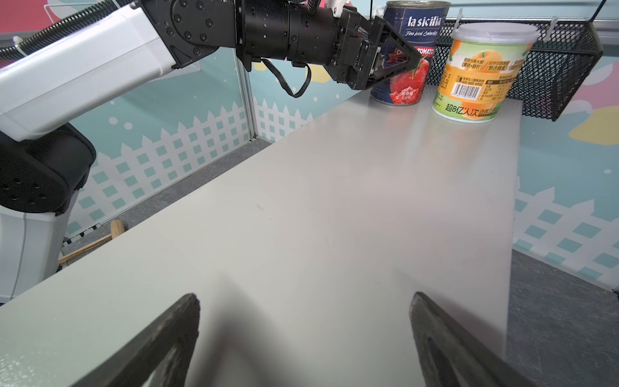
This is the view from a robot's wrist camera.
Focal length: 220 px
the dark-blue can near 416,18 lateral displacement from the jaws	Right: 13.1 centimetres
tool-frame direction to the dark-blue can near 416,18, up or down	Up
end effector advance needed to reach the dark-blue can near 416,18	23.8 centimetres
